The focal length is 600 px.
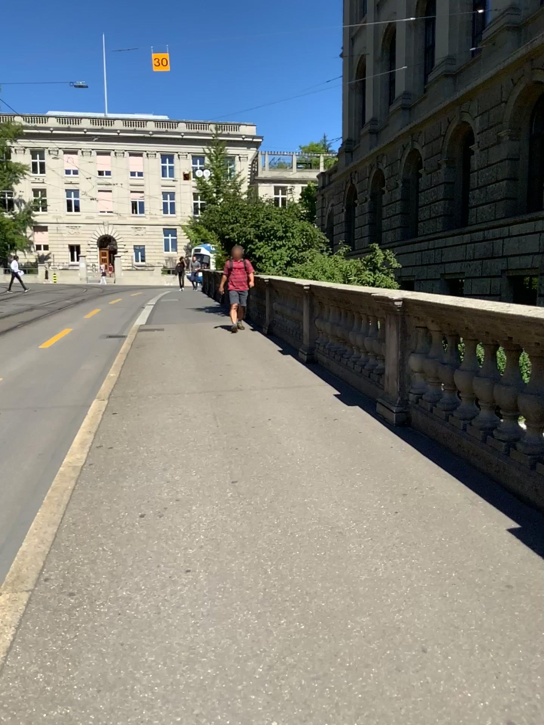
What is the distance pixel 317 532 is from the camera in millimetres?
3146

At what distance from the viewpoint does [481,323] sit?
3777mm

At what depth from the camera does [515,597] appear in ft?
8.04

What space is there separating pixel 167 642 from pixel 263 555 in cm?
76

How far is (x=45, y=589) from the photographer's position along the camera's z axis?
2664 mm

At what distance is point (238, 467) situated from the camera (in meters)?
4.12

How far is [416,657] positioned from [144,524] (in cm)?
167

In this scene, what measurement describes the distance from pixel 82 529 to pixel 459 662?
6.66 ft

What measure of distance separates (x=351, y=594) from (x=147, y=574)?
3.04 feet

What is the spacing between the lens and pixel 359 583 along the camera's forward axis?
8.63 feet

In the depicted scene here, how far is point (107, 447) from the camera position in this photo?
4566mm

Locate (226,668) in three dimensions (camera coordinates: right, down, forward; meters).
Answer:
(-0.16, 1.09, 2.12)

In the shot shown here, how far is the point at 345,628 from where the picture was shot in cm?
232

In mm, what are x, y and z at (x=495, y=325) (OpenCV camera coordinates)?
(1351, -210, 3652)

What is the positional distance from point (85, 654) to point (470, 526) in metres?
1.94

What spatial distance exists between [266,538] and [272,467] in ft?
3.39

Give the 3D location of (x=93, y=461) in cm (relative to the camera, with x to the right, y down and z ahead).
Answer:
(-127, 72, 427)

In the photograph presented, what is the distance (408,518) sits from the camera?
3.26 meters
